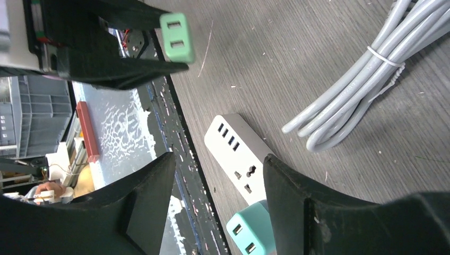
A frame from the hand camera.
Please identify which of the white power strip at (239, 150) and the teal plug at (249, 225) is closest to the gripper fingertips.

The teal plug.

